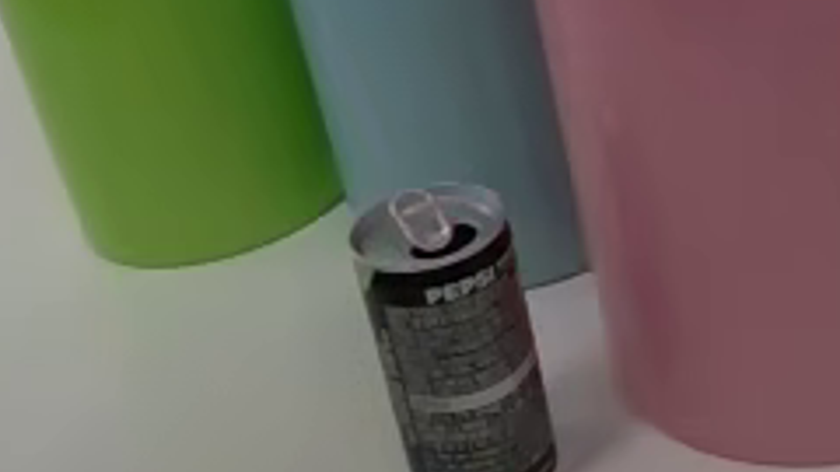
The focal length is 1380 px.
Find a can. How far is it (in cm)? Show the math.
Pixel: (460, 351)
Endpoints: (383, 369), (532, 332)
Span in pixels = √((532 - 383)² + (369 - 332)²) = 154 px
Real span ≈ 5.0 cm
Distance from the camera = focal length × real span / span in pixels = 1380 × 5.0 / 154 = 44.8 cm
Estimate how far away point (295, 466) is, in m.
0.516
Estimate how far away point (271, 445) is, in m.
0.530
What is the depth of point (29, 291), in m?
0.681
